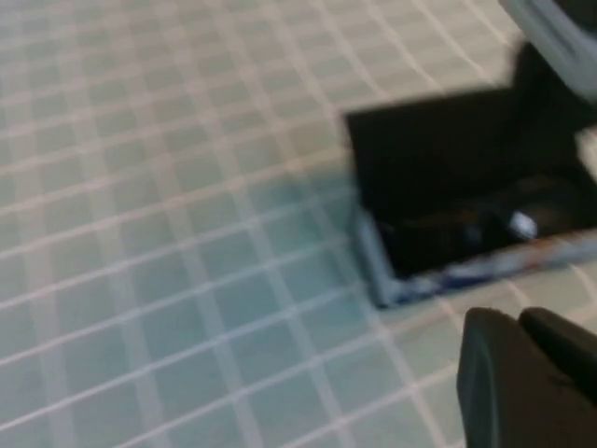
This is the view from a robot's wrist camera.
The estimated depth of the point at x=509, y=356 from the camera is 9 centimetres.
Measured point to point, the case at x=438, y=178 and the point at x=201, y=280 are 17 centimetres apart.
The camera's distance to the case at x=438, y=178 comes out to 36 centimetres.
